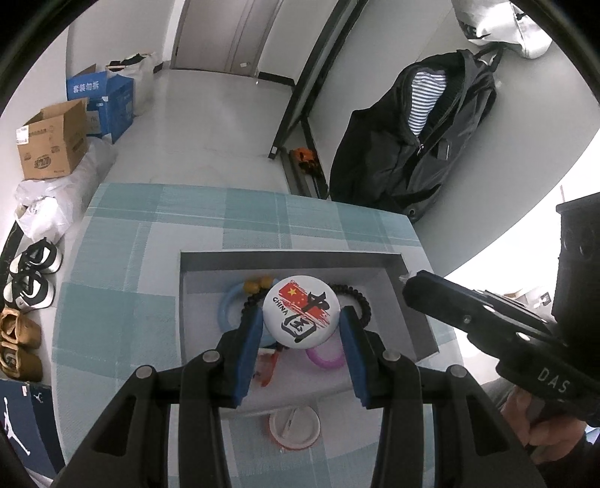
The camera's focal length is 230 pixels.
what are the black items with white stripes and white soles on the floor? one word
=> Shoes
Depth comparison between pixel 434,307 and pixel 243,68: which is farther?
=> Pixel 243,68.
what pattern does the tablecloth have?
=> It has a blue-green and pale grey plaid pattern.
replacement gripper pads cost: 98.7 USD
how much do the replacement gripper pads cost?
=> 98.7 USD
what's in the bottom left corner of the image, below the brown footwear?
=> It's a dark blue box with a white logo on it.
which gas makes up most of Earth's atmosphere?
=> Nitrogen
